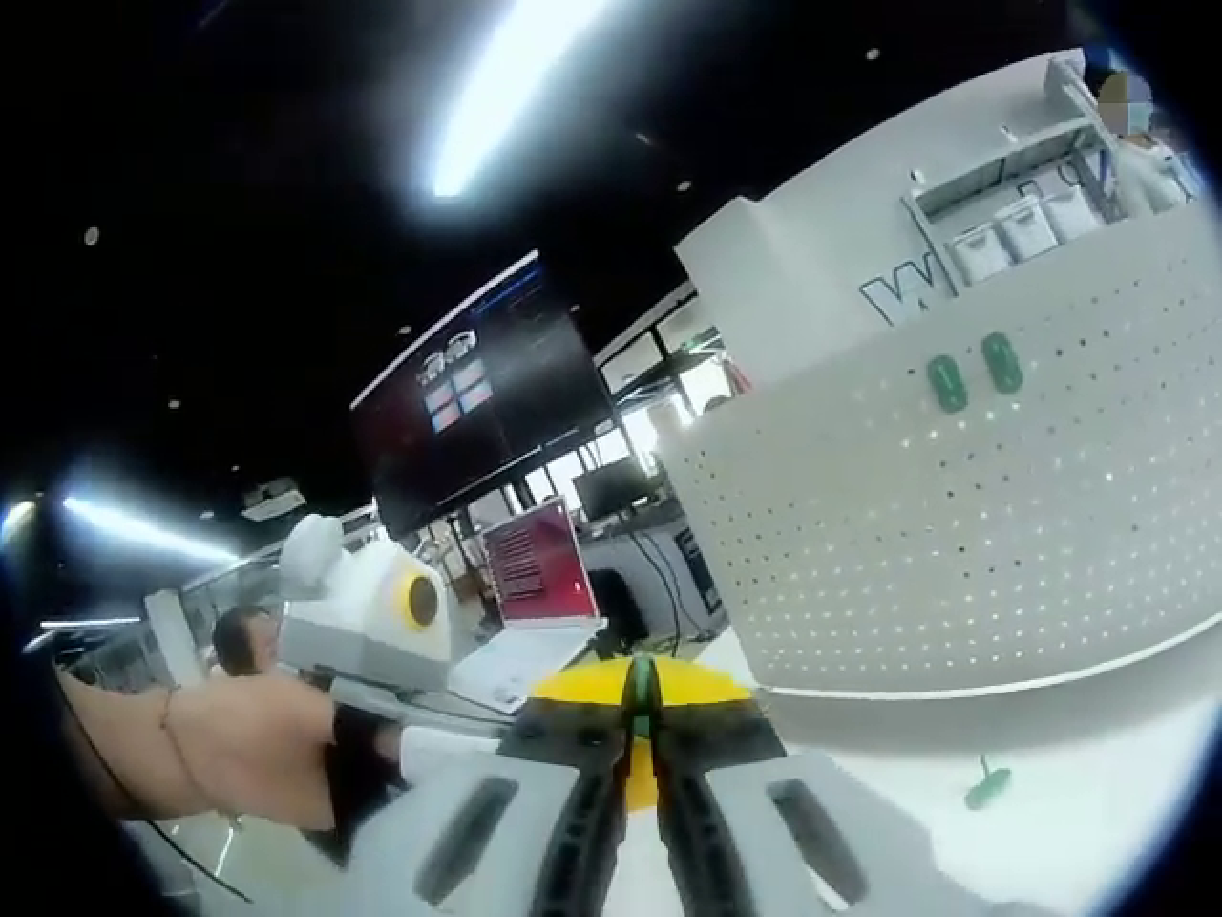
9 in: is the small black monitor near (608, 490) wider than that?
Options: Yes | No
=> Yes
